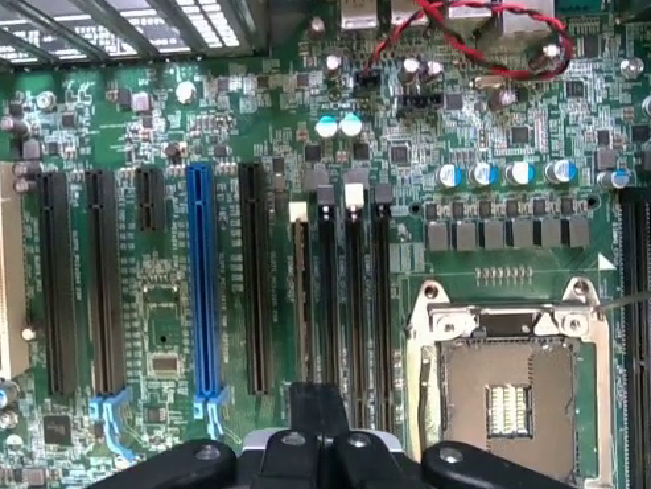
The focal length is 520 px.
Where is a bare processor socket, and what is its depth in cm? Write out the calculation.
Pixel: (506, 389)
Edges: (408, 390), (610, 388)
Size in pixels = √((610 - 408)² + (390 - 388)²) = 202 px
True size ≈ 7.7 cm
Depth = focal length × true size / size in pixels = 520 × 7.7 / 202 = 19.8 cm
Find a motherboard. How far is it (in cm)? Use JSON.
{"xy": [171, 131], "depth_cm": 21.0}
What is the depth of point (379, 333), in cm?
20.0
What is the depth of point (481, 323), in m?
0.201
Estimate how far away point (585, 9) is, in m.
0.194
